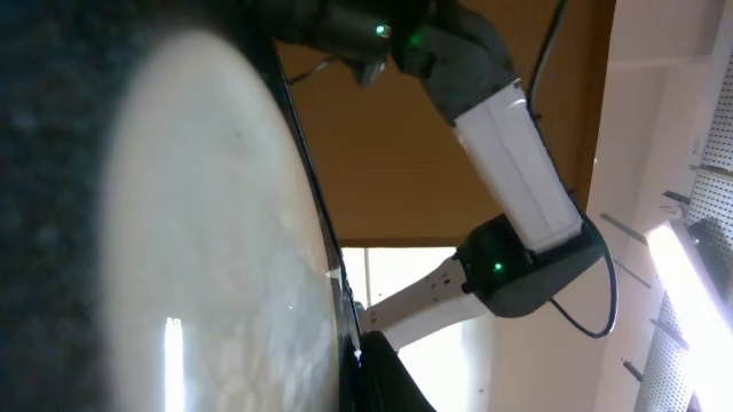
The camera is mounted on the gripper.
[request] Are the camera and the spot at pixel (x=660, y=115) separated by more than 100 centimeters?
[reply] Yes
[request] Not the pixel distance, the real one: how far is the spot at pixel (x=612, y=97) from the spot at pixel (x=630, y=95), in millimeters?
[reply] 91 millimeters
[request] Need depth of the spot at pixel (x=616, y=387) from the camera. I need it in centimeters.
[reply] 265.5 centimeters
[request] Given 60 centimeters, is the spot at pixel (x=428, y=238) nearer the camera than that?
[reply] No
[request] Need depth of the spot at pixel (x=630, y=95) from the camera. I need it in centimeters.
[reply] 198.3 centimeters
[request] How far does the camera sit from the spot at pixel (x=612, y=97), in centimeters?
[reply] 199.8 centimeters
